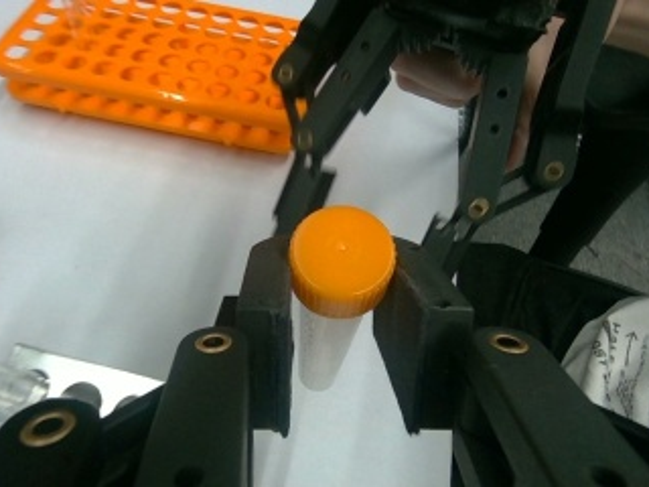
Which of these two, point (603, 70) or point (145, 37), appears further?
point (603, 70)

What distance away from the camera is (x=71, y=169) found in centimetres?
32.2

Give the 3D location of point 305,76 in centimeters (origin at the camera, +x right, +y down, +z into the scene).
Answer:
(-0.6, -5.5, 14.5)

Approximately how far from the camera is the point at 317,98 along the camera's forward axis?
0.14m

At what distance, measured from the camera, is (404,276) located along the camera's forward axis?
0.09m

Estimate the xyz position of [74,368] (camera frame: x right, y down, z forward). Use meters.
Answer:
(-0.108, 0.054, 0.182)

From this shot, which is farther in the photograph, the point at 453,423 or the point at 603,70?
the point at 603,70

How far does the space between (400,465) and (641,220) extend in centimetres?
138.5

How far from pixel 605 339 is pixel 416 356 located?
14.34 inches

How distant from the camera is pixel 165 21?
35.6 centimetres

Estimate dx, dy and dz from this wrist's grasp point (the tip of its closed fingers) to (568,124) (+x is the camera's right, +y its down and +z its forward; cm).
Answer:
(6.5, -3.9, 1.3)

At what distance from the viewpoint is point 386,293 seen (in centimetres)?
9.9

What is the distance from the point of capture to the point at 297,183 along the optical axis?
149 mm

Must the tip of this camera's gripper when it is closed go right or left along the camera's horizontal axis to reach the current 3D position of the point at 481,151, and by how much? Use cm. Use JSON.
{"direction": "right", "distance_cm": 4.3}

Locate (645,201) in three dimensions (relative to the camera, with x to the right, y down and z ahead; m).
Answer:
(0.945, -0.123, 1.357)

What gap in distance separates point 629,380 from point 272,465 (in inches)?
10.86

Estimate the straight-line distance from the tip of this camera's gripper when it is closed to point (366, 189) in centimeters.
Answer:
24.5

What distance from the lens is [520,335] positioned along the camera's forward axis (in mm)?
76

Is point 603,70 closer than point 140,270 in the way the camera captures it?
No

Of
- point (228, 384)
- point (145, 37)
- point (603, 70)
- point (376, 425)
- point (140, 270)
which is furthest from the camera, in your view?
point (603, 70)

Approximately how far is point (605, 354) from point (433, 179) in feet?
0.63

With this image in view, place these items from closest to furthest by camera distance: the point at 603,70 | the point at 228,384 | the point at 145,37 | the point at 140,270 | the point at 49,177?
1. the point at 228,384
2. the point at 140,270
3. the point at 49,177
4. the point at 145,37
5. the point at 603,70

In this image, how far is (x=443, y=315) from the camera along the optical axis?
0.249 ft

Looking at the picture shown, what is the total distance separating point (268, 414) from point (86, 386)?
0.14 m

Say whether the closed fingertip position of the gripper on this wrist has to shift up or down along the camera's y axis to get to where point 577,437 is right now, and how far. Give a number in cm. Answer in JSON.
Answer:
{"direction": "down", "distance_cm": 1.7}

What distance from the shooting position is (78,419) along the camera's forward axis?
56 millimetres

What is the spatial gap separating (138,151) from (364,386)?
0.805 ft
